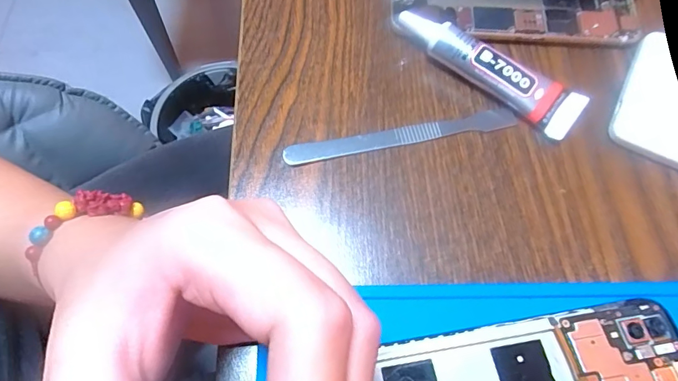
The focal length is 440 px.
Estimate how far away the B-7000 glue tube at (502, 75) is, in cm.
23.4
